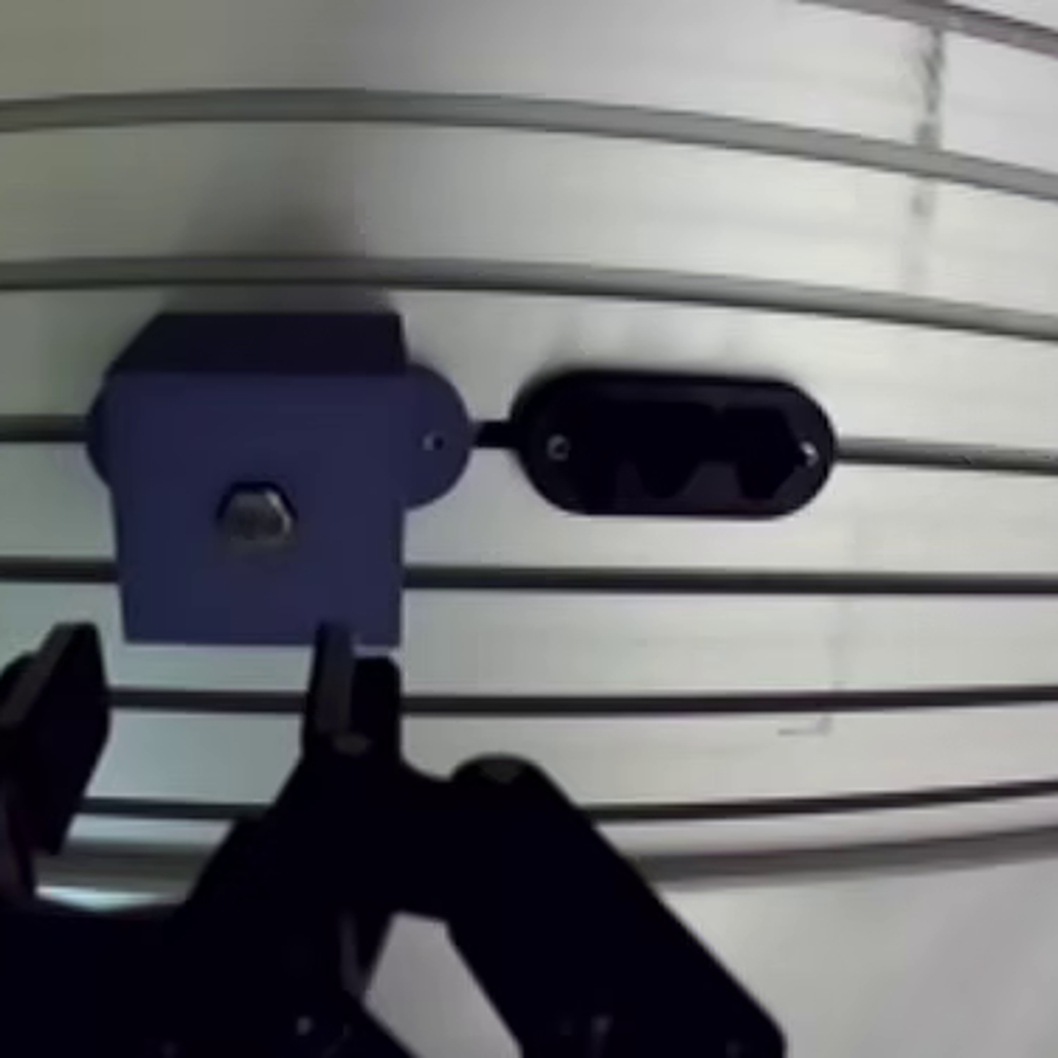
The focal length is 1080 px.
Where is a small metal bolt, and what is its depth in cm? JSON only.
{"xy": [257, 524], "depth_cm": 26.9}
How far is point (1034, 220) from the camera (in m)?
0.30
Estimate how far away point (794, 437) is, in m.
0.32
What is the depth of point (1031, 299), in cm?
31.7
